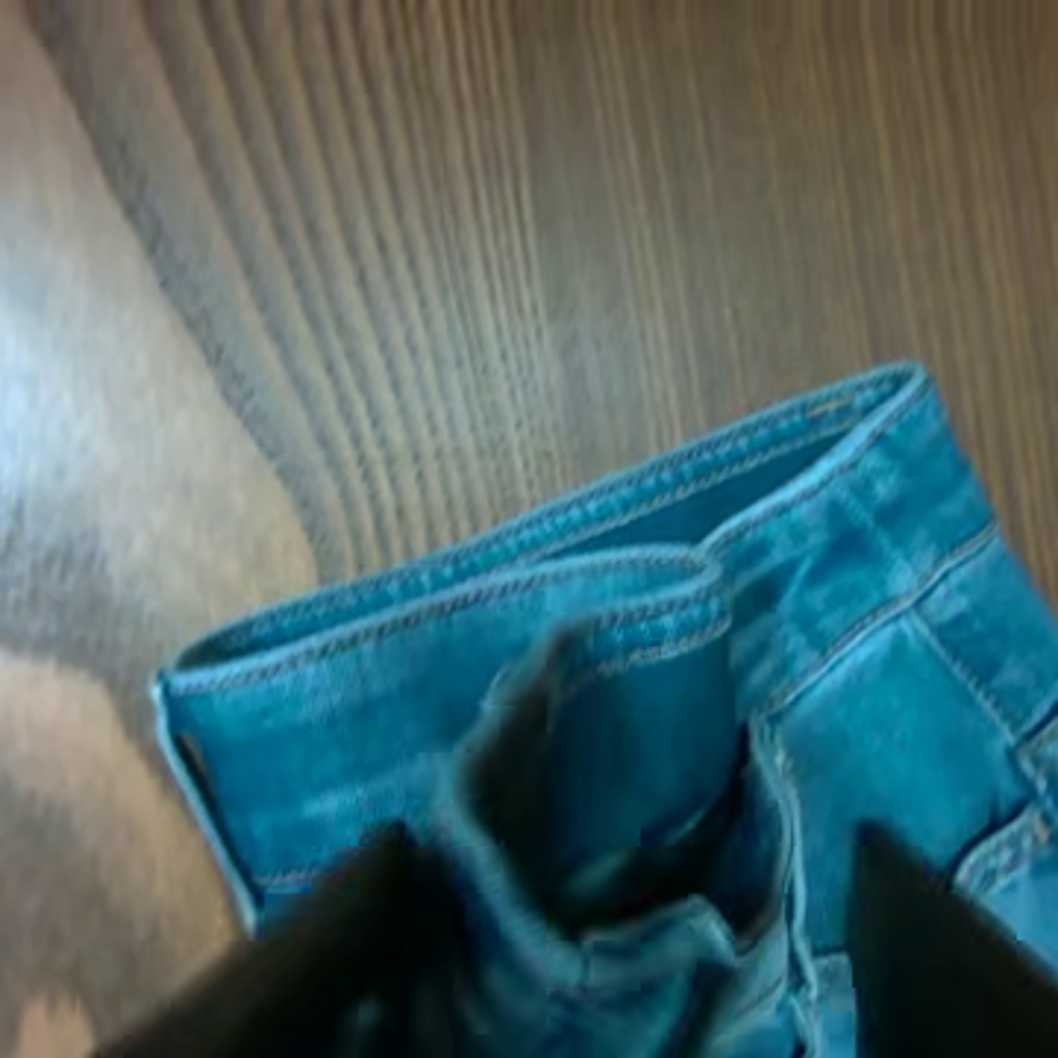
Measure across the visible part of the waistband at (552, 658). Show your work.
Actual size ≈ 17.2 cm
Opposite edges: (196, 801), (979, 488)
Size in the image = √((979 - 196)² + (801 - 488)²) = 843 px
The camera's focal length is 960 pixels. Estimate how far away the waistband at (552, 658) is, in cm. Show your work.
Depth = focal length · actual size / size in the image = 960 · 17.2 / 843 = 19.6 cm
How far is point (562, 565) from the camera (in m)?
0.194
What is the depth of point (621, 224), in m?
0.203
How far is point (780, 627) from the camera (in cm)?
19.6
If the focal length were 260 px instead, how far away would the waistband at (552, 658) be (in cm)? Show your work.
Depth = focal length · actual size / size in the image = 260 · 17.2 / 843 = 5.3 cm
